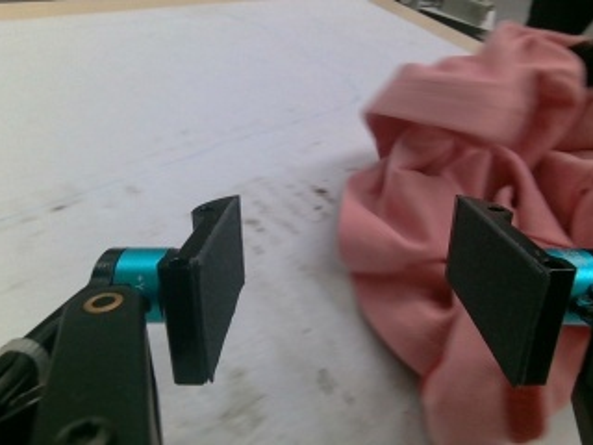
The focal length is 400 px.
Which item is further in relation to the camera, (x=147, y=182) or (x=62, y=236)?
(x=147, y=182)

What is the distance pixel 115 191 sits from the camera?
19.7 cm

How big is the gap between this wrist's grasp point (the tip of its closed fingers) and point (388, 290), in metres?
0.059

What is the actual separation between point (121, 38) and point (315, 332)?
0.279 metres

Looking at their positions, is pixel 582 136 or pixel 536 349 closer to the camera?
pixel 536 349

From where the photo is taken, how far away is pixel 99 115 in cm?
23.7

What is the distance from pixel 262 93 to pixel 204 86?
40mm

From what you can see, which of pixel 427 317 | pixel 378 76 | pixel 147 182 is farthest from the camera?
pixel 378 76

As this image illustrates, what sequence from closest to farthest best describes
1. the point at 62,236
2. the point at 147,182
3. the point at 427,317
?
1. the point at 427,317
2. the point at 62,236
3. the point at 147,182

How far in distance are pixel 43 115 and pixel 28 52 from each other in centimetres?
8.0

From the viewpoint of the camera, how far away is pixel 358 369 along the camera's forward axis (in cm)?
15.2

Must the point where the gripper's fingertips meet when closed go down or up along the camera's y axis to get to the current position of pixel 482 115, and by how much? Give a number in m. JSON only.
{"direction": "up", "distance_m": 0.054}

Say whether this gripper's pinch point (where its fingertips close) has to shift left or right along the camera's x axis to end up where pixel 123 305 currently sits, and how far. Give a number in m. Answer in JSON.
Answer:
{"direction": "left", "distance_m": 0.043}

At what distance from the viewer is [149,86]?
269 millimetres

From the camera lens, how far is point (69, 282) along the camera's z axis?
159 millimetres

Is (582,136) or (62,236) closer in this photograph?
(62,236)

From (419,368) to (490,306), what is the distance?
0.232 ft

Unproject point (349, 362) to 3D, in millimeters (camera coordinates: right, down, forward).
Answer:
(20, 54, 154)

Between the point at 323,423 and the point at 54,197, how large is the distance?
15.3 centimetres

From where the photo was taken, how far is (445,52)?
1.375 feet

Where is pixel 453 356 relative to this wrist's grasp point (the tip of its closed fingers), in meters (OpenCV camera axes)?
(0.036, 0.035, 0.012)

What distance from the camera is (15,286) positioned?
15.4 centimetres

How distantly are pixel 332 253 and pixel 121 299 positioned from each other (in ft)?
0.430

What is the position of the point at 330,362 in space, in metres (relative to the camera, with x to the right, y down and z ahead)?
(0.013, 0.053, 0.152)

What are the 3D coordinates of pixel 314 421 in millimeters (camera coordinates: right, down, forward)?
(6, 68, 136)

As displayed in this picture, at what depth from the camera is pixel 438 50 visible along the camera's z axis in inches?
16.57

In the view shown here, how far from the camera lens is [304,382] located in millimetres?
146
